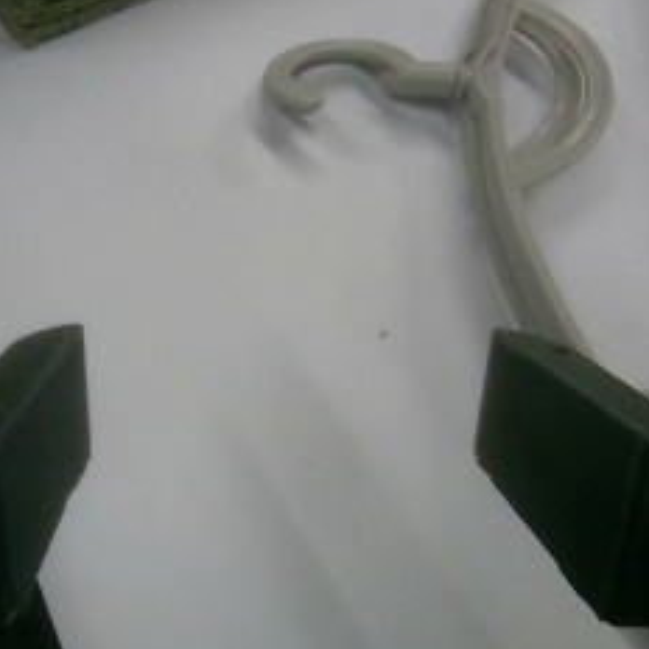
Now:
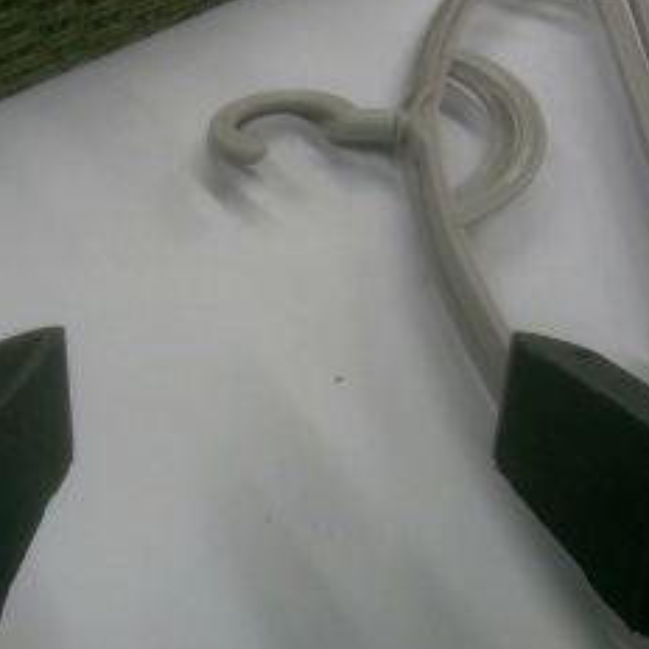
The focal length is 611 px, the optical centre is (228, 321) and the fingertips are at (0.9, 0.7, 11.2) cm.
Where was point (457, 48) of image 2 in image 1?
[526, 0]
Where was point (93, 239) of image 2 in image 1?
[145, 185]
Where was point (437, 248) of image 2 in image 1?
[491, 210]
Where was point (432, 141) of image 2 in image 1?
[493, 98]
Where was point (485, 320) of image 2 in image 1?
[537, 288]
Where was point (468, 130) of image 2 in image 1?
[531, 87]
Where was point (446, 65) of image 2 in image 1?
[513, 18]
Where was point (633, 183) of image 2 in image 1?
out of view
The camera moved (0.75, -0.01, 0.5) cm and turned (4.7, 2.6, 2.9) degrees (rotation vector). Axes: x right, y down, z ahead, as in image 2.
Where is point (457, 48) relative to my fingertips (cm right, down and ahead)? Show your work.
Match in image 1: (526, 0)
Lens distortion: small, but the shift is too small to rely on once the turn is undone
Estimated depth ≈ 30.3 cm
Right of the camera ≈ 11.5 cm
Down from the camera ≈ -13.6 cm
Offset = (right, down, depth) - fingertips = (11.5, -13.6, 30.3) - (0.9, 0.7, 11.2) = (10.6, -14.3, 19.1) cm
Between the fingers? no
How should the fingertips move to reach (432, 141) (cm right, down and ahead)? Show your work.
Match in image 1: (493, 98)
Lens distortion: small, but the shift is too small to rely on once the turn is undone
Estimated depth ≈ 25.9 cm
Right of the camera = (x - centre x) × depth / focal length = (432 - 228) × 25.9 / 611 = 8.6 cm
Down from the camera = (y - centre y) × depth / focal length = (141 - 321) × 25.9 / 611 = -7.6 cm
Offset = (right, down, depth) - fingertips = (8.6, -7.6, 25.9) - (0.9, 0.7, 11.2) = (7.7, -8.3, 14.7) cm
Between the fingers? no
